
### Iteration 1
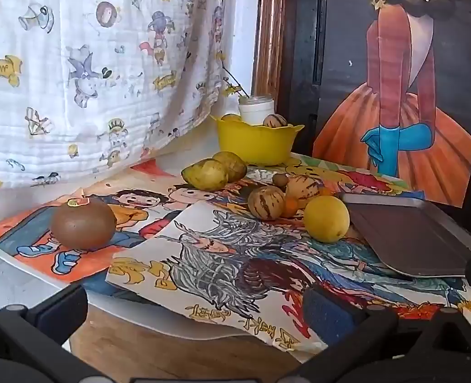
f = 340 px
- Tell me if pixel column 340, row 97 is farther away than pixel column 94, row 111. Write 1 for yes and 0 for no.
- 1
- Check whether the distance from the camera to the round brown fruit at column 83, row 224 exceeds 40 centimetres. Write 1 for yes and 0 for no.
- 0
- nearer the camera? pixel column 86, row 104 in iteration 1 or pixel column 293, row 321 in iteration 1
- Pixel column 293, row 321 in iteration 1.

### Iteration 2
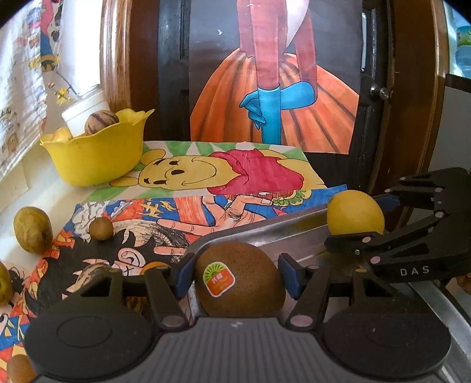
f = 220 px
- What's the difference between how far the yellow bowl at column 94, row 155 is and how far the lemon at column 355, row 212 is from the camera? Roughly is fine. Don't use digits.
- Nine centimetres.
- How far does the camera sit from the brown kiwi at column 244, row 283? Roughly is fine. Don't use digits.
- Twelve centimetres.
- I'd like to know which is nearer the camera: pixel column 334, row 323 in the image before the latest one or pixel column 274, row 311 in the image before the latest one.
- Pixel column 334, row 323 in the image before the latest one.
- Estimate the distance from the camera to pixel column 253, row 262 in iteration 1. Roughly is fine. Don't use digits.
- Thirty-one centimetres.

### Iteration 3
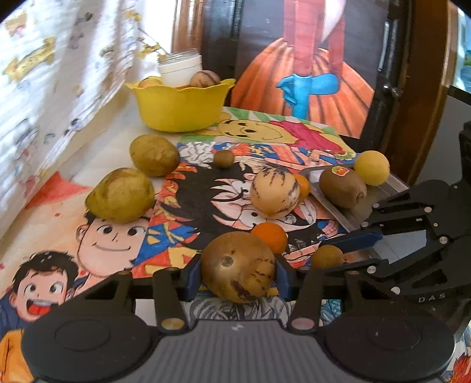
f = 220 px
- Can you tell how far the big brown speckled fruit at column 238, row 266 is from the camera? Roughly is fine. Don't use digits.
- Twelve centimetres.

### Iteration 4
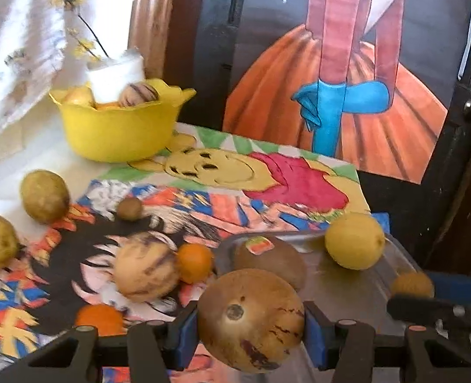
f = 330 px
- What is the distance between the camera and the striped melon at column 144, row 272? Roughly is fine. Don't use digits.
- Twenty-two centimetres.
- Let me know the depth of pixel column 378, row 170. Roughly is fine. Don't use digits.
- Eighty-four centimetres.
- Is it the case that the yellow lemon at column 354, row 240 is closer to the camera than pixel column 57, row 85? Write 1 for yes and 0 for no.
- 1

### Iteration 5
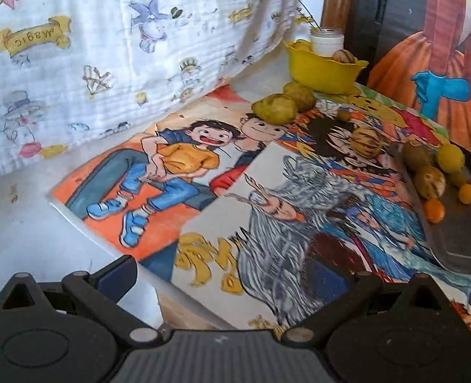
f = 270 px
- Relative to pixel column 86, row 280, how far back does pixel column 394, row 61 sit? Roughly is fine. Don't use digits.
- Sixty-five centimetres.
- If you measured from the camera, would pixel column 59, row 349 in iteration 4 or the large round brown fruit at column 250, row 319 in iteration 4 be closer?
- Pixel column 59, row 349 in iteration 4.

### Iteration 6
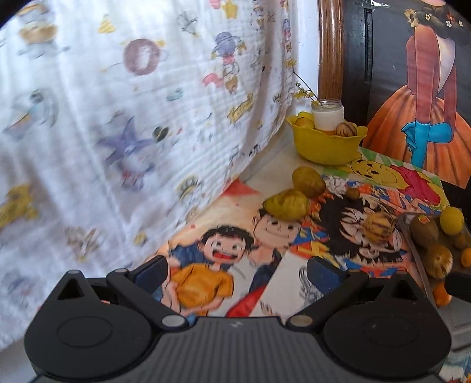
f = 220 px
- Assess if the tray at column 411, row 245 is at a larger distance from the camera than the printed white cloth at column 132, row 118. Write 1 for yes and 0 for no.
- 1
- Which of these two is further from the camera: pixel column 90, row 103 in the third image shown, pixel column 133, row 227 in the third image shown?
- Pixel column 90, row 103 in the third image shown.
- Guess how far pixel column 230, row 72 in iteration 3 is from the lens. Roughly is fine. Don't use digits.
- Seventy centimetres.
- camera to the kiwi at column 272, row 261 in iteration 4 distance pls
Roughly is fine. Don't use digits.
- Twenty-four centimetres.
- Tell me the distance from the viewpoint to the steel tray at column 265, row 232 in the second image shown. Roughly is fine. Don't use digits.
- Twenty-one centimetres.
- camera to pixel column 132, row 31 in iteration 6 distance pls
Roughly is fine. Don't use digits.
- Twelve centimetres.
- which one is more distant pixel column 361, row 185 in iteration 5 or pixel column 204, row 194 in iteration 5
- Pixel column 361, row 185 in iteration 5.
